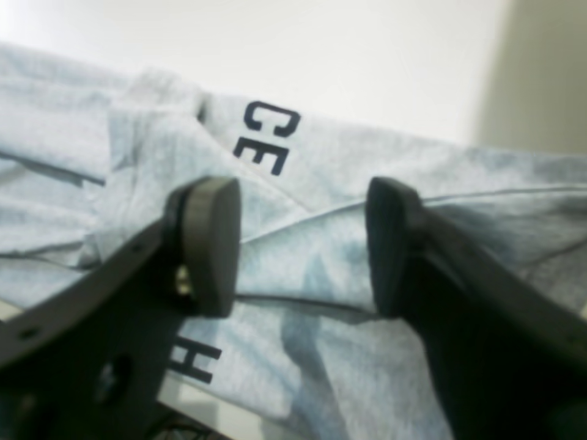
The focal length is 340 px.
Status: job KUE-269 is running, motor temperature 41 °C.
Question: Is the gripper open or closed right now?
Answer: The gripper is open.

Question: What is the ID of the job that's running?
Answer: KUE-269

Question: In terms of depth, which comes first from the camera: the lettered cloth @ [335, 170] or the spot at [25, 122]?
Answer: lettered cloth @ [335, 170]

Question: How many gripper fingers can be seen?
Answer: Two fingers

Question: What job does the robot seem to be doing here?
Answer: Handling or folding a cloth

